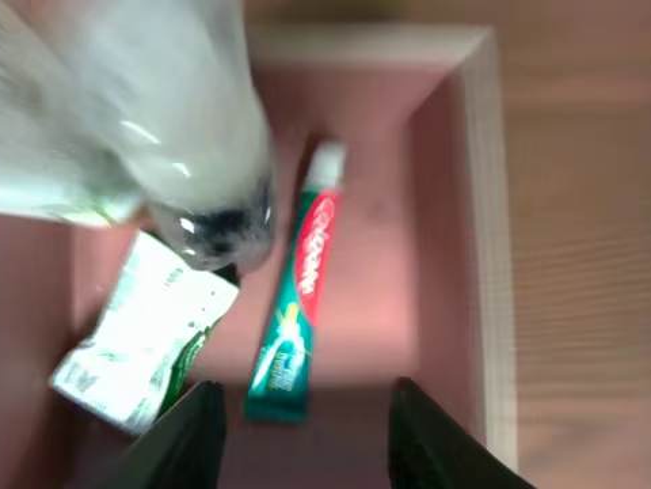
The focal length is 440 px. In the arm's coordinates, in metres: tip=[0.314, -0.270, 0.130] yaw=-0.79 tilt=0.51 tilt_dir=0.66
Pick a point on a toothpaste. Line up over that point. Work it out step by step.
Toothpaste: at (281, 378)
Going straight down, the gripper lands at: (275, 324)
Error right in the picture: about 0.003 m
Error up in the picture: about -0.028 m
Picture right, in the arm's axes = (cos(yaw), sin(yaw)) = (cos(-0.79), sin(-0.79)) = (0.704, -0.710)
Picture up, in the arm's axes = (-sin(yaw), cos(yaw)) = (0.710, 0.704)
Move = error right * picture right + error up * picture up = 0.003 * (0.704, -0.710) + (-0.028) * (0.710, 0.704) = (-0.018, -0.022) m
Goal = tip + move = (0.314, -0.270) + (-0.018, -0.022) = (0.296, -0.292) m
Length of the move = sqrt((-0.018)^2 + (-0.022)^2) = 0.028 m
Lined up to begin with (within 0.02 m)? 0.028 >= 0.02, so no
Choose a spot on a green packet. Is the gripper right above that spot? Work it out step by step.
Green packet: at (121, 374)
Going straight down, the gripper lands at: (275, 324)
Error right in the picture: about -0.072 m
Error up in the picture: about -0.020 m
Picture right, in the arm's axes = (cos(yaw), sin(yaw)) = (cos(-0.79), sin(-0.79)) = (0.704, -0.710)
Picture up, in the arm's axes = (-sin(yaw), cos(yaw)) = (0.710, 0.704)
Move = error right * picture right + error up * picture up = -0.072 * (0.704, -0.710) + (-0.020) * (0.710, 0.704) = (-0.065, 0.037) m
Goal = tip + move = (0.314, -0.270) + (-0.065, 0.037) = (0.249, -0.233) m
Length of the move = sqrt((-0.065)^2 + 0.037^2) = 0.075 m
Lined up (within 0.02 m)? 0.075 >= 0.02, so no
